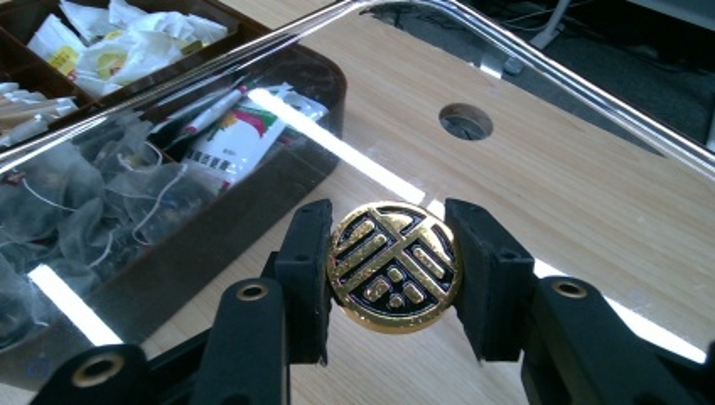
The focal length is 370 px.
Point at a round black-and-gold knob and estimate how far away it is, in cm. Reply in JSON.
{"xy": [393, 255], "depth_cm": 8.8}
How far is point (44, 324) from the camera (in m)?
0.15
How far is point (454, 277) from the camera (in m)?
0.09
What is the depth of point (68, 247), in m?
0.18
